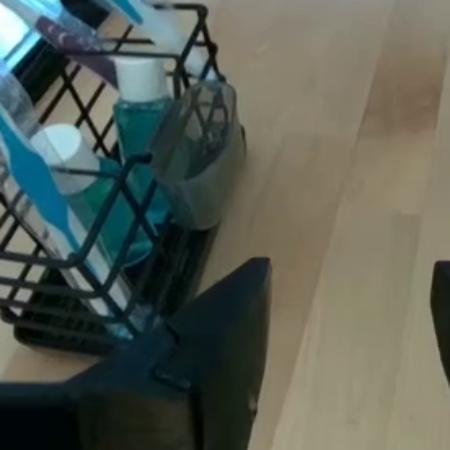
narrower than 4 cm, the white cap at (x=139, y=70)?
Yes
